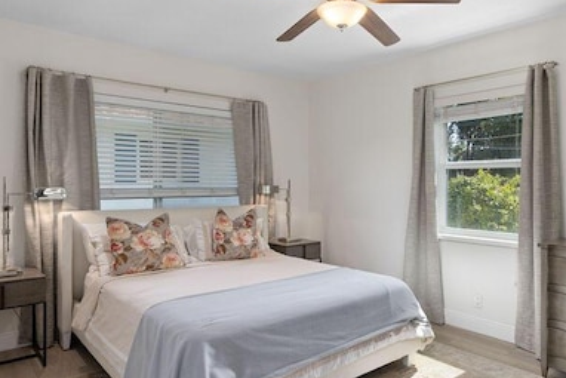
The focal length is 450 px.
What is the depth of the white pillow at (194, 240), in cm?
404.3
